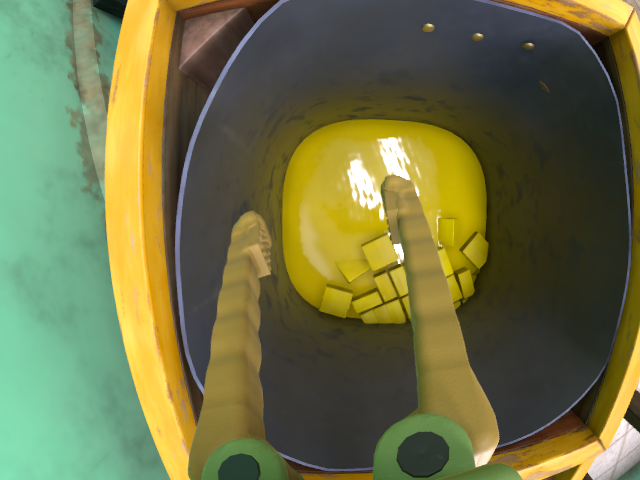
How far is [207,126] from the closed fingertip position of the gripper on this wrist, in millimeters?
113

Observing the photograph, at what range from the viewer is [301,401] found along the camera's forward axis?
0.980ft

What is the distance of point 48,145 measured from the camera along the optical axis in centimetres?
31.5

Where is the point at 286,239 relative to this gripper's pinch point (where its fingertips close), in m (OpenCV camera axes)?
(-0.060, 0.014, 0.354)

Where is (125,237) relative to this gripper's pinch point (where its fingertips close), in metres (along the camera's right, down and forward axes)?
(-0.132, 0.013, 0.003)

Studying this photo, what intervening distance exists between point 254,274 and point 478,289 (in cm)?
47.3

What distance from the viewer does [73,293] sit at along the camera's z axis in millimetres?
305

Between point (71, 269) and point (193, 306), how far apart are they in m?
0.249

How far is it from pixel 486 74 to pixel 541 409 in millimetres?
365

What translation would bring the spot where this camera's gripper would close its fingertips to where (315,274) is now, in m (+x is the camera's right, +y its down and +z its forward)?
(-0.010, 0.075, 0.358)

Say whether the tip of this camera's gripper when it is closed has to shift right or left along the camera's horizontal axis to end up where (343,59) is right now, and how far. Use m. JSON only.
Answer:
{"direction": "right", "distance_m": 0.022}

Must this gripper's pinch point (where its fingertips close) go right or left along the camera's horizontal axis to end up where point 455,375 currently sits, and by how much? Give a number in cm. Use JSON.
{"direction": "right", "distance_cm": 2.7}

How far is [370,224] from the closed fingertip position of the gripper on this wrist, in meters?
0.349

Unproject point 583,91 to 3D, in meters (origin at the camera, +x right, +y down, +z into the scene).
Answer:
(0.260, -0.146, 0.197)

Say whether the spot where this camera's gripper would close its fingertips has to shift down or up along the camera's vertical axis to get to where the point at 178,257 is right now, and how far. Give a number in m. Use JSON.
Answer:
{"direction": "down", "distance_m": 0.028}

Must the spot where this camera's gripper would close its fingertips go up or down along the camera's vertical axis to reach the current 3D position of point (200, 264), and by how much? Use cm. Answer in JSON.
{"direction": "down", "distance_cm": 3.5}

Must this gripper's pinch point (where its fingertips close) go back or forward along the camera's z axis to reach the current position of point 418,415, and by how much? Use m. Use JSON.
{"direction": "back", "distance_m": 0.123}

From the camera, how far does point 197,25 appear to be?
191mm

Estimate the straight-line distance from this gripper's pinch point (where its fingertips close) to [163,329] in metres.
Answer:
0.141

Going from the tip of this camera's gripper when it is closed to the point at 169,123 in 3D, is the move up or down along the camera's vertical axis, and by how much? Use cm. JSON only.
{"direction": "up", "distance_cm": 7.2}
